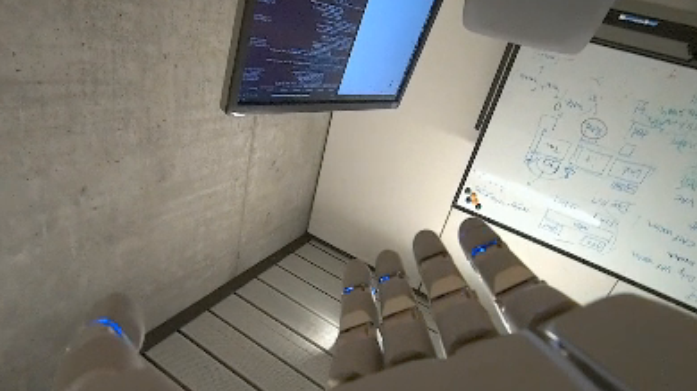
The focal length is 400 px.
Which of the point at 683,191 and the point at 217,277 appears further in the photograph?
the point at 217,277

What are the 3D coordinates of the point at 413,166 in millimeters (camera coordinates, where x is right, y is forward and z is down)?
(372, 2430, -138)

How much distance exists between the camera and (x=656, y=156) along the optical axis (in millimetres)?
1708

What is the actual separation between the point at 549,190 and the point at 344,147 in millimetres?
1208

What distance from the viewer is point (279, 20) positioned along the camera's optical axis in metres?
0.715

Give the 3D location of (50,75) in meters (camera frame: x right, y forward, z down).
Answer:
(-0.788, 1.032, -0.287)

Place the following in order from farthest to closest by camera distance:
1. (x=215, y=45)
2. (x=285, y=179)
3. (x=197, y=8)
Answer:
(x=285, y=179), (x=215, y=45), (x=197, y=8)

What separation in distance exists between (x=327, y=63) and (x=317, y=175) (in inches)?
74.49

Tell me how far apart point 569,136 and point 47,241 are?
2.005 meters

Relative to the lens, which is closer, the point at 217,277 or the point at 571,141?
the point at 571,141

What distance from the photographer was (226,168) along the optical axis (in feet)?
6.008

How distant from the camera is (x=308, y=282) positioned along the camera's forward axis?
237.6 cm

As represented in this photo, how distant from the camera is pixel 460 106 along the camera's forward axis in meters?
2.238

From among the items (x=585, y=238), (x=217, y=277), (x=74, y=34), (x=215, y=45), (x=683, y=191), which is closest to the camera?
(x=74, y=34)

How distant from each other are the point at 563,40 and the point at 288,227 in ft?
5.674

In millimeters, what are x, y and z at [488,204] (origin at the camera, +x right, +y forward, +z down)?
(682, 2046, 55)

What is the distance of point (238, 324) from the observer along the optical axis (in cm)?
191.0

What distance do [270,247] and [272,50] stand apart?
187.8 cm

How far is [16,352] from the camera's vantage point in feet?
3.735

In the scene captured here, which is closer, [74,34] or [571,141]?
[74,34]

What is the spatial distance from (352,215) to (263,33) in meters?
2.044

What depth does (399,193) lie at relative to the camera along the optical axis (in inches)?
98.68

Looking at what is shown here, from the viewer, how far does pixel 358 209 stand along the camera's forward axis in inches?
105.20
